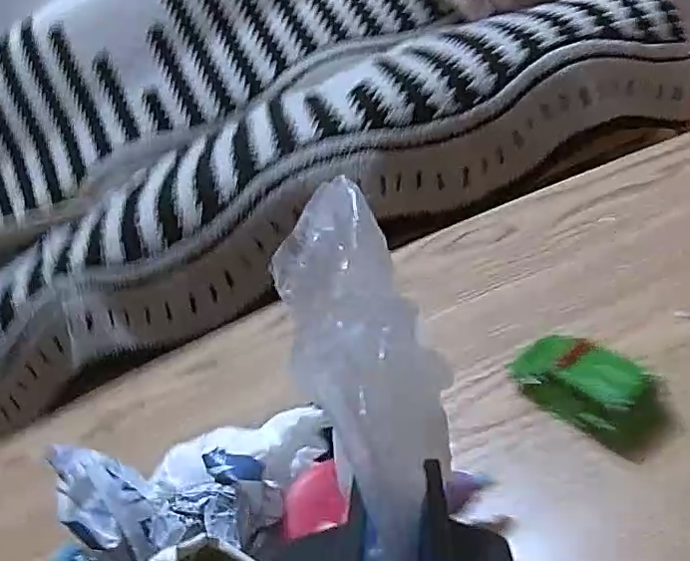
what is distance of the green packet near <588, 383> to the camera
Give it in cm. Answer in a sentence. The green packet near <588, 383> sits 24.2 centimeters from the camera.
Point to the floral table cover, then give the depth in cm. No floral table cover in view, so I can't say.
